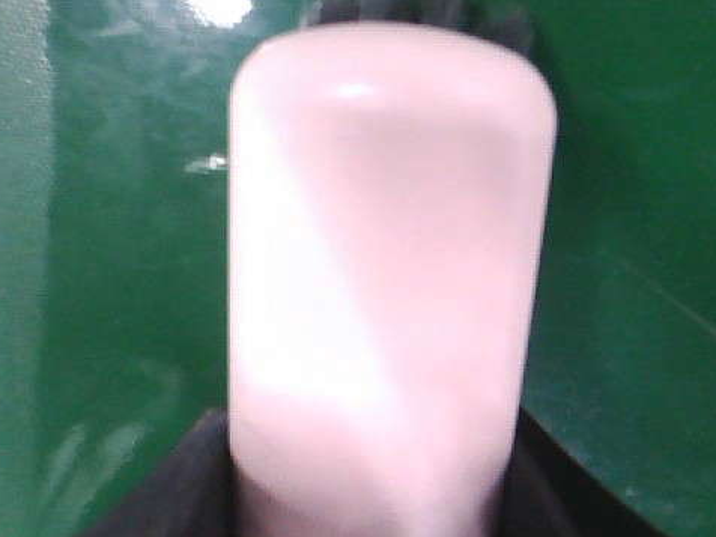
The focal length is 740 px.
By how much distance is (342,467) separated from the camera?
0.330 ft

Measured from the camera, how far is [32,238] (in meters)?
0.155

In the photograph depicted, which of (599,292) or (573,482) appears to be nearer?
(573,482)

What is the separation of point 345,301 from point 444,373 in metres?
0.016

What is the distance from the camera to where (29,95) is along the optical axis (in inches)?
5.70

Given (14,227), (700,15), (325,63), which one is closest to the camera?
(325,63)

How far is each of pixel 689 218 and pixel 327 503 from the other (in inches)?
3.80

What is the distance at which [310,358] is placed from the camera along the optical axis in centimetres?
9.6

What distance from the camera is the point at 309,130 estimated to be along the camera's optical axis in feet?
0.291

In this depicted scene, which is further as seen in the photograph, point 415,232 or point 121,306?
point 121,306

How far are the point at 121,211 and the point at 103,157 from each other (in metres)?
0.011

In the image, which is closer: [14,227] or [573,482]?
[573,482]

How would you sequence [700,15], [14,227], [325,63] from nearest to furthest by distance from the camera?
[325,63]
[700,15]
[14,227]

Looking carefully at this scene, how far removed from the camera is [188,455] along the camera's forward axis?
0.336ft

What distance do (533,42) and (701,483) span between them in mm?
103

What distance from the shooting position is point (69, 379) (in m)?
0.166

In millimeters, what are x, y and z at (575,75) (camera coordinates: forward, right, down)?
(138, 40, -35)

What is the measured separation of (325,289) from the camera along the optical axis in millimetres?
92

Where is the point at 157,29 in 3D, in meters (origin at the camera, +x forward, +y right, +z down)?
(0.139, -0.037, -0.044)

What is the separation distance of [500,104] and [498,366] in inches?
1.34

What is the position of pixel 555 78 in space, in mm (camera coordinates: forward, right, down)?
(138, 36, -35)

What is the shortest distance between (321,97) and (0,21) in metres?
0.085

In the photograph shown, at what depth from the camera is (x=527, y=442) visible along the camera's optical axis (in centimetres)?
10.5
